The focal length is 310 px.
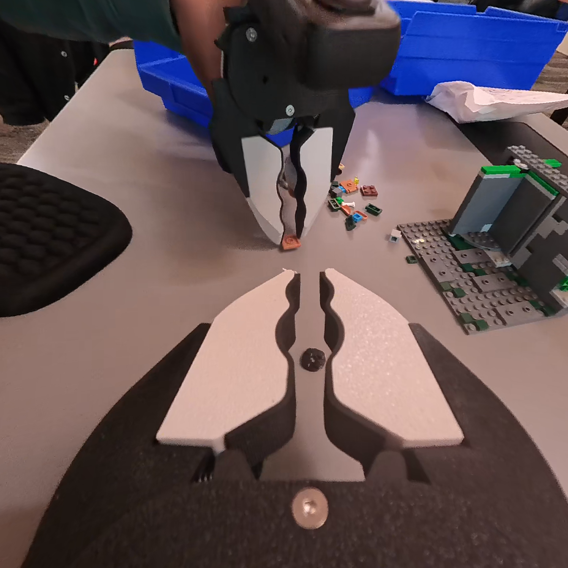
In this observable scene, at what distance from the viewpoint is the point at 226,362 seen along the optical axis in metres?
0.082

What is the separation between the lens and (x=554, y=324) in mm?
225

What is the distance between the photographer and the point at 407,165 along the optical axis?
1.239ft

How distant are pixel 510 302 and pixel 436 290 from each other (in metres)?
0.059

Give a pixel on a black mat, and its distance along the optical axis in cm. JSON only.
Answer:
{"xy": [24, 236], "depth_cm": 25.0}

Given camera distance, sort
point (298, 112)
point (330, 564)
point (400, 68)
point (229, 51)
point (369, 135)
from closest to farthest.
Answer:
point (330, 564)
point (229, 51)
point (298, 112)
point (369, 135)
point (400, 68)

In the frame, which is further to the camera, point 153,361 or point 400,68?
point 400,68

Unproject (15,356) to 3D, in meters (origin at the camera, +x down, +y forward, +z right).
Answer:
(0.046, 0.206, -0.166)

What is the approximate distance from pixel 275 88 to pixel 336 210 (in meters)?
0.143

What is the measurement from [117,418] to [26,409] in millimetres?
163

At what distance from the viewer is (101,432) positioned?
2.65 inches

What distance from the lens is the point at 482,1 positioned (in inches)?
102.24

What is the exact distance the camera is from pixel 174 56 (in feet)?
1.420

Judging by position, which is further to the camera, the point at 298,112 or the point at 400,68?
the point at 400,68

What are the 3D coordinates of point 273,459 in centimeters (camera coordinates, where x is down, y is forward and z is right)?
(9.7, 16.6, -0.5)

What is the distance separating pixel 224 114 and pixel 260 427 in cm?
18.6

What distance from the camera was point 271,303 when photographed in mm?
105

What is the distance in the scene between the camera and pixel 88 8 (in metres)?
0.218
